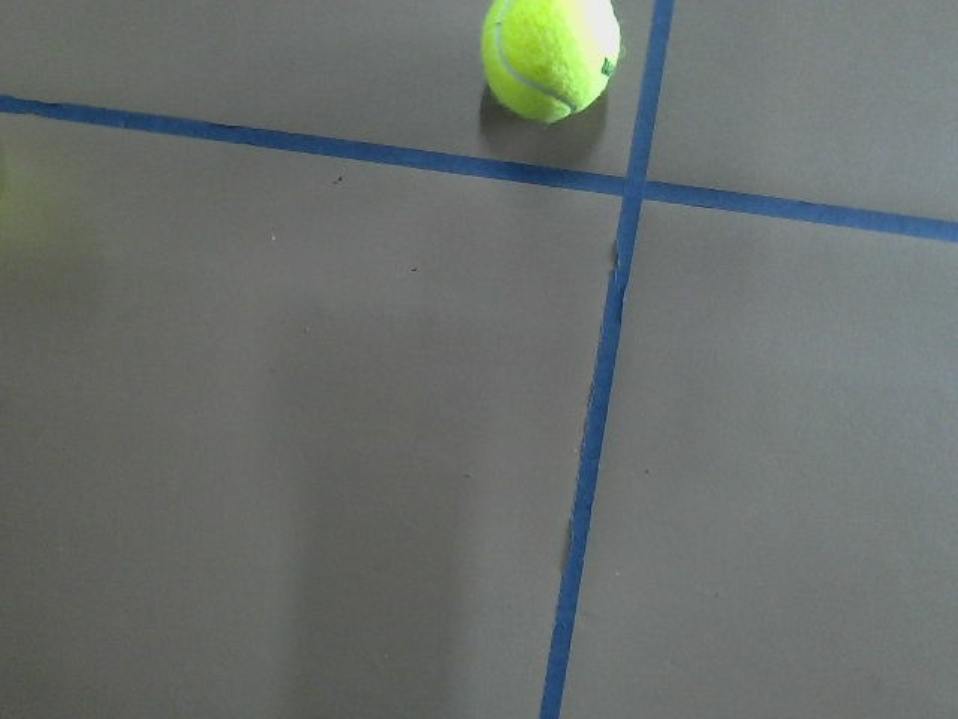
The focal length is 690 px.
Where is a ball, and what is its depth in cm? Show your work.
Pixel: (550, 51)
Endpoints: (484, 62), (615, 62)
Span in the image = 615 - 484 = 131 px
Actual span ≈ 6.2 cm
Depth = focal length · actual span / span in the image = 690 · 6.2 / 131 = 32.7 cm
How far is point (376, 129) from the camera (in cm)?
38.0
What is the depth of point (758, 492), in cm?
36.0
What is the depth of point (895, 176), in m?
0.357
